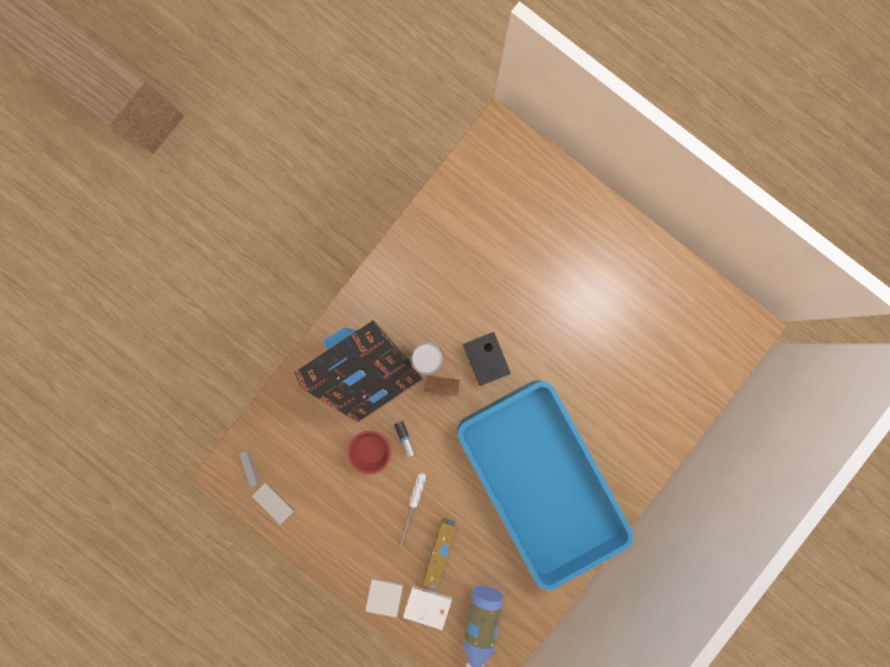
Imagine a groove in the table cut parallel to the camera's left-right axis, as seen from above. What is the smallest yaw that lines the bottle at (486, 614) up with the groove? About 80°.
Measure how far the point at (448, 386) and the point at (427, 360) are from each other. About 12.6 centimetres.
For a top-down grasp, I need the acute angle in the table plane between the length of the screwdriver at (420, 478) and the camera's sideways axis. About 73°.
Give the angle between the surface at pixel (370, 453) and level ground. About 1°.
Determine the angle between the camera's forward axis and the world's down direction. About 1°.
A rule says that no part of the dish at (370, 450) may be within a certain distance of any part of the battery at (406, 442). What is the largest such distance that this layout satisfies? About 2.2 centimetres.
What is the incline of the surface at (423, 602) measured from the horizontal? About 0°.
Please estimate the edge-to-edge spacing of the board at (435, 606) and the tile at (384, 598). About 1.1 centimetres.
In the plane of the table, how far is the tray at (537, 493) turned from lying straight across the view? About 62°.
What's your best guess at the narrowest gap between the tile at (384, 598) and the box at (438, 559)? About 4.1 centimetres.
